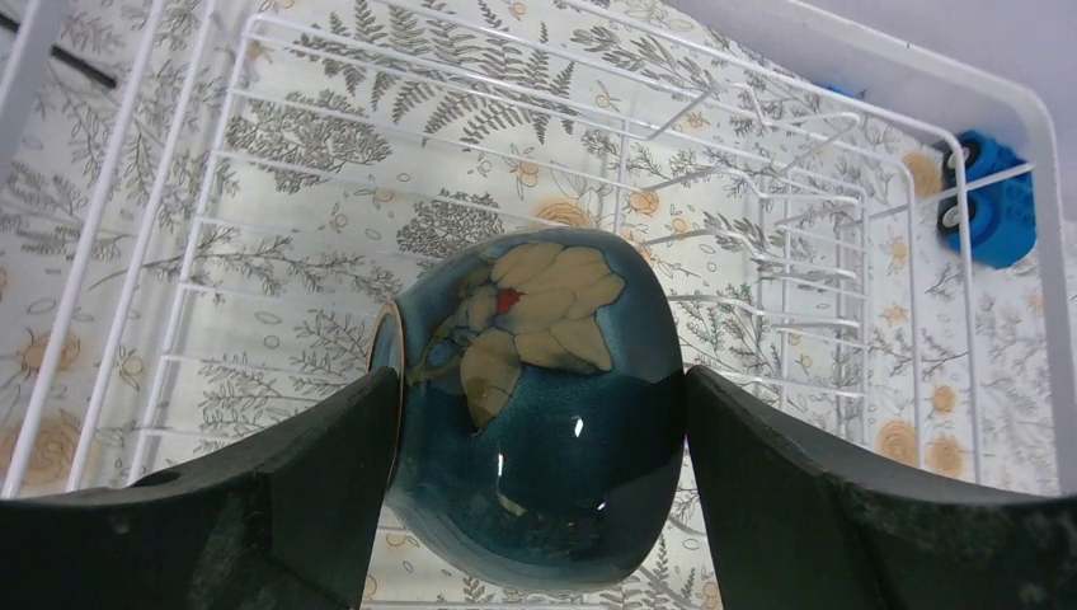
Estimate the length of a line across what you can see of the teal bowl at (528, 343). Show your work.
Real size ~ 6.9 cm
Opposite edges: (400, 429), (681, 397)
Size in the image = sqrt((681 - 400)**2 + (429 - 397)**2) = 283 px
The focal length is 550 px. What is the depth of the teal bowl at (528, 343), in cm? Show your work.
Depth = focal length * real size / size in the image = 550 * 6.9 / 283 = 13.4 cm
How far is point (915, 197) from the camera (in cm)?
39.8
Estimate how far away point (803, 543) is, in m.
0.079
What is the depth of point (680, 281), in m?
0.325
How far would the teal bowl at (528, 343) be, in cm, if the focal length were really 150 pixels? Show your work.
Depth = focal length * real size / size in the image = 150 * 6.9 / 283 = 3.7 cm
